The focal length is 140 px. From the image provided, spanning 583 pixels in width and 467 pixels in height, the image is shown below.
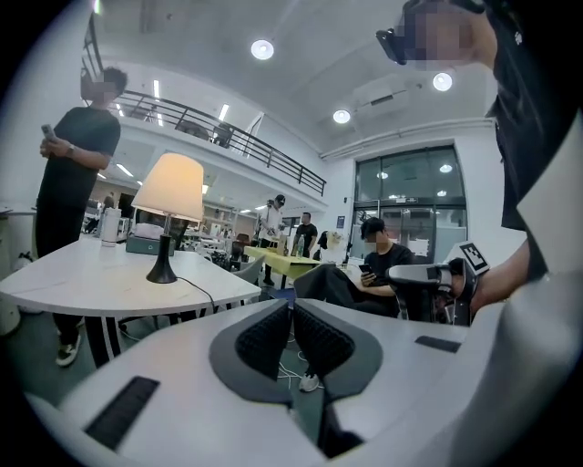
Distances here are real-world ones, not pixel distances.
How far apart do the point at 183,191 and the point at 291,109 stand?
195.72 inches

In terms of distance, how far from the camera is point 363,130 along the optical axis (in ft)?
12.24

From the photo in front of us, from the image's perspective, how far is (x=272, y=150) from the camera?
3.77 m

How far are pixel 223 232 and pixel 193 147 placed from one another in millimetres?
2134

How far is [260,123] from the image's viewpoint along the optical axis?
137.67 inches

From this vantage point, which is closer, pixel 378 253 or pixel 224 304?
pixel 224 304

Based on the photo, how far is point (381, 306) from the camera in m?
0.77

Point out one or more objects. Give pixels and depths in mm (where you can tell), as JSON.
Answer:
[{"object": "lamp", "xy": [169, 187], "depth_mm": 265}, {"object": "white table", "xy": [92, 286]}]

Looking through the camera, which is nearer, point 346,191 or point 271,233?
point 271,233

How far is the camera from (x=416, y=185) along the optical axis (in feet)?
10.20

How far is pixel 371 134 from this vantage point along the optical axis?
12.291 ft

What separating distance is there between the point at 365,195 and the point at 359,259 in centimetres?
220.7

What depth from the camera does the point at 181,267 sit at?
0.47m

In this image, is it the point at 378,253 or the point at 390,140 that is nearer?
the point at 378,253

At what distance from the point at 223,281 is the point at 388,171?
5305mm

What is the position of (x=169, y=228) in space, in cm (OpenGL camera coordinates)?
(-36.9, 1.5, -33.9)

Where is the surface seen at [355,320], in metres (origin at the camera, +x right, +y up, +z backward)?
(0.038, -0.051, -0.069)

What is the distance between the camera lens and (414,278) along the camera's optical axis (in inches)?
6.25
